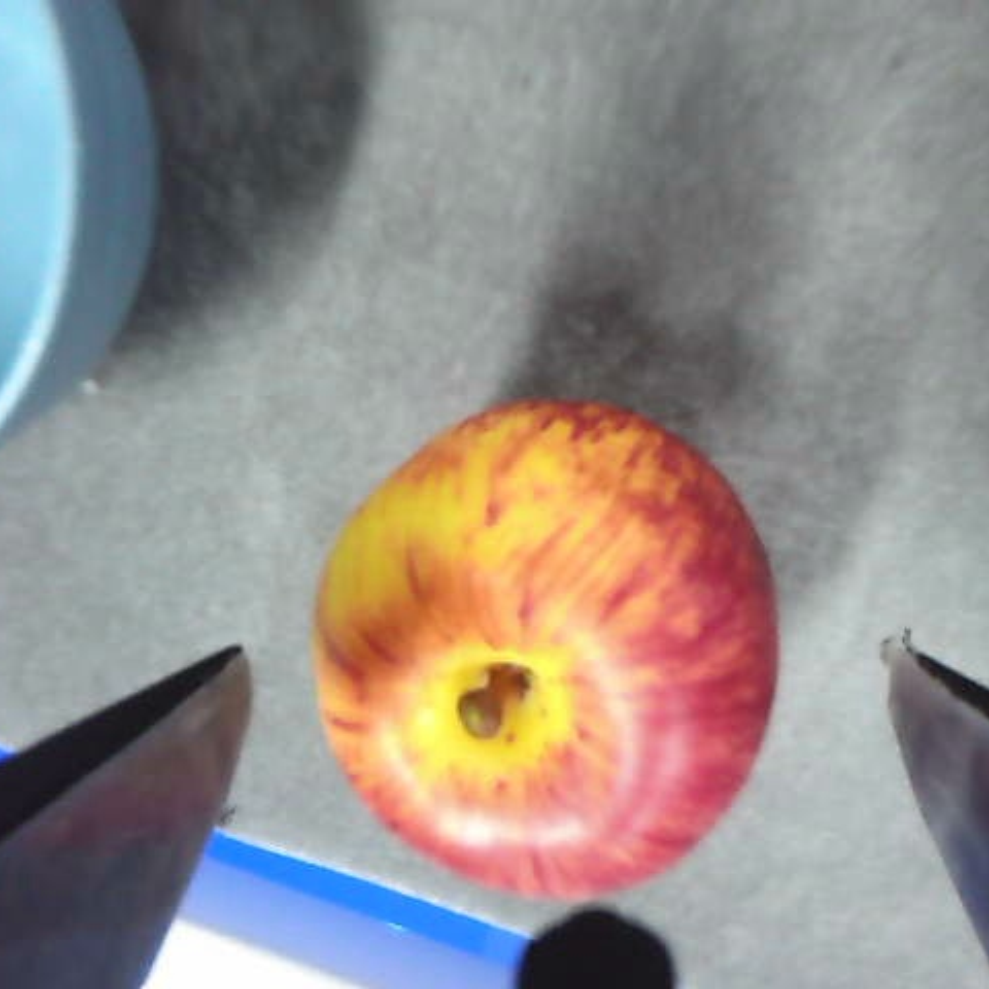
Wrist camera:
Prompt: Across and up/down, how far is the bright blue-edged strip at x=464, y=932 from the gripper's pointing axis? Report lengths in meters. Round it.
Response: Left: 0.03 m, then down: 0.10 m.

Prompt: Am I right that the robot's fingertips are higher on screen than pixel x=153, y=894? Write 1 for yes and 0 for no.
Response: 1.

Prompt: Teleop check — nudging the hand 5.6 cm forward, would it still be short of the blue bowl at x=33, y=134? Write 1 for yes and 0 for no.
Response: 1

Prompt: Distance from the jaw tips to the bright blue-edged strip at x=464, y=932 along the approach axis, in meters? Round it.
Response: Roughly 0.05 m.

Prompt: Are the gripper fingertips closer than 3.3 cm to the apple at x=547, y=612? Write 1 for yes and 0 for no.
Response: 1

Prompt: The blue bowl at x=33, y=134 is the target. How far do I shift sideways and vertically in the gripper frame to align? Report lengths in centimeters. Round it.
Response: Left: 11 cm, then up: 7 cm.

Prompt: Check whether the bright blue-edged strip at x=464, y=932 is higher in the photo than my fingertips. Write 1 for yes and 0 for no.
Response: 0.

